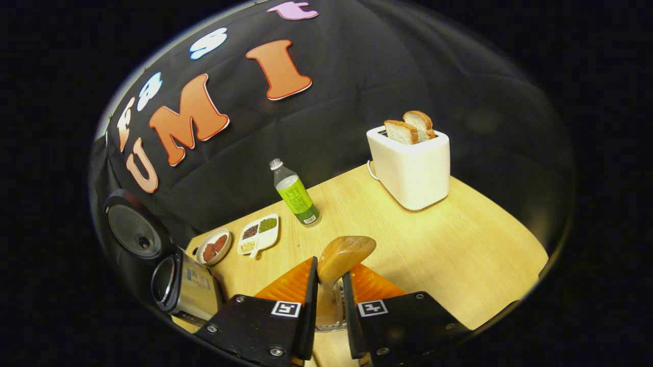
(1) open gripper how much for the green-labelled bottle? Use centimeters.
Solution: about 6.0 cm
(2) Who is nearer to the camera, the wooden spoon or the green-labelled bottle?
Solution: the wooden spoon
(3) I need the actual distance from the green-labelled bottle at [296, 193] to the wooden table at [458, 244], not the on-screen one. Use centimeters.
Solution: about 35.9 cm
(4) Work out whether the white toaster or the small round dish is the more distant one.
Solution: the small round dish
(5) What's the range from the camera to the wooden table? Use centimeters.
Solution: about 20.4 cm
